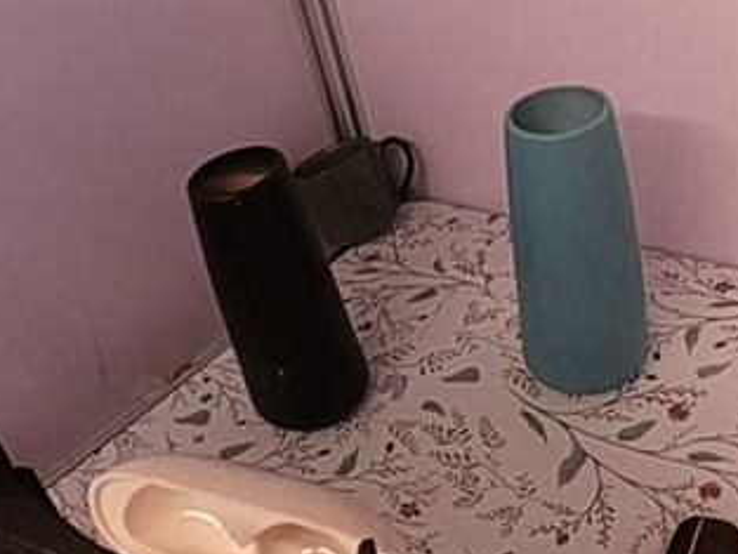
Not the pixel distance, the real one: how far is point (715,522) from point (78,15), in meters?
=> 0.612 m
What depth would a depth sensor at the camera report for point (477,175), in meters?
=> 0.805 m
What's the camera's distance to point (420,529), in meters?
=> 0.525 m
What's the 3D distance point (701,437) to point (477,175), in meters?
=> 0.374 m
